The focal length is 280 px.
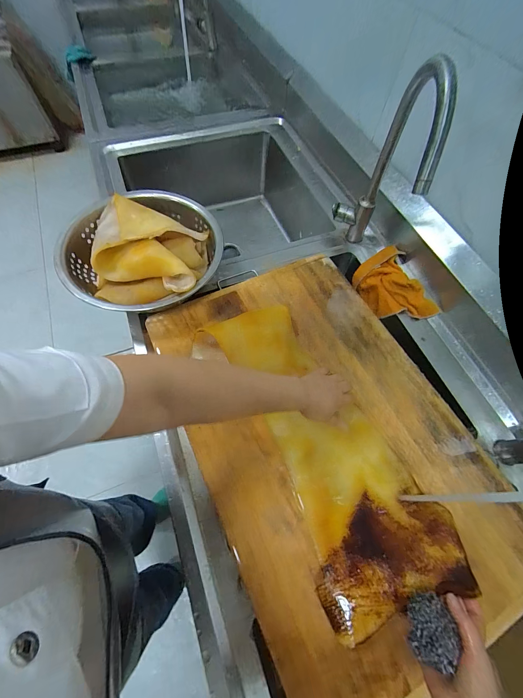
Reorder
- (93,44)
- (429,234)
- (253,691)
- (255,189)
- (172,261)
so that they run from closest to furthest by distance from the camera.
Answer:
1. (253,691)
2. (172,261)
3. (429,234)
4. (255,189)
5. (93,44)

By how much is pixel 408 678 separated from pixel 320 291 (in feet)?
2.01

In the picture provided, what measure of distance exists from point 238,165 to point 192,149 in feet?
0.54

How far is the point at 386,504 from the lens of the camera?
1.394 ft

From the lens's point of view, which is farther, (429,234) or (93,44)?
(93,44)

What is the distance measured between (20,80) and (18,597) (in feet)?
9.03

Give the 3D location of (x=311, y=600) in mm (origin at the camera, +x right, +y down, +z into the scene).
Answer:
(69, 346, 382)

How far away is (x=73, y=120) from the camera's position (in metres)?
2.03

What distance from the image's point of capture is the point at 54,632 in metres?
0.16

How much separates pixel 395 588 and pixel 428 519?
0.10m

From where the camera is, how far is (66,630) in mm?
168

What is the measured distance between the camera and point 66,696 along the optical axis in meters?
0.15

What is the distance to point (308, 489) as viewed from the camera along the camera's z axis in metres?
0.44

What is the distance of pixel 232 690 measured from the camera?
1.182 ft

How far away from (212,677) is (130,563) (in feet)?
1.15

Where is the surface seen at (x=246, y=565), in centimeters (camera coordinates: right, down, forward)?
(-2.2, 31.7, 40.5)

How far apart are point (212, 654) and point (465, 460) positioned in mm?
479

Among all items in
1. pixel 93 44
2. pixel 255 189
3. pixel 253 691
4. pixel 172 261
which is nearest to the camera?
pixel 253 691

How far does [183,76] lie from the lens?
1.10 metres

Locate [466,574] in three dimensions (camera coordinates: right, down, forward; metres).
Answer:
(0.262, 0.287, 0.352)

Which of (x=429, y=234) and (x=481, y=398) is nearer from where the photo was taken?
(x=481, y=398)

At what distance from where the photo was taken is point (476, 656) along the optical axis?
286 millimetres

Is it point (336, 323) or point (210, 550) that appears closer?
point (210, 550)
